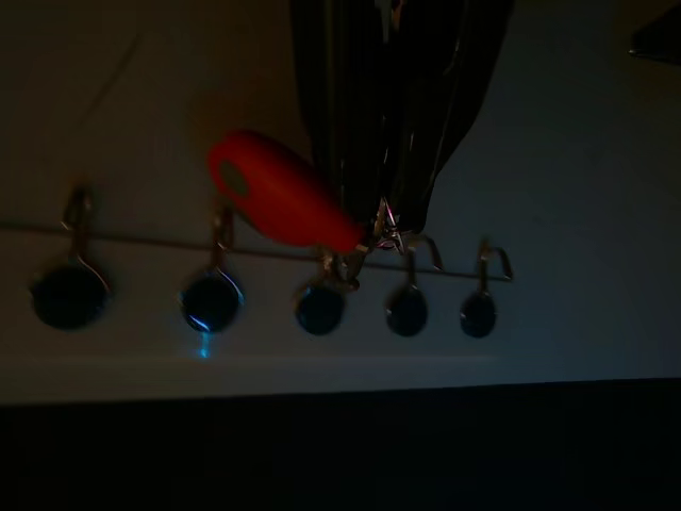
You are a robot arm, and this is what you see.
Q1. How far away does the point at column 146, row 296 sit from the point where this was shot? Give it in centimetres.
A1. 13

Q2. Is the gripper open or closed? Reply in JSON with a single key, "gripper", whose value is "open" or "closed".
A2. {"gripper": "closed"}

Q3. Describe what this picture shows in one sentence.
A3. In a dimly lit scene, a dark gripper is at a row of metal hooks on a pale surface, with a red, rounded object hanging at its tip.

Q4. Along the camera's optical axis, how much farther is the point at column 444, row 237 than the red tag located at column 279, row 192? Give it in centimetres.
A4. 8

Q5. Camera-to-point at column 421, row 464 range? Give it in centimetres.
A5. 18

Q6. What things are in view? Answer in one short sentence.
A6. I can see a black gripper, a red object with a rounded end, and a row of five hooks with dark round parts on a pale surface.

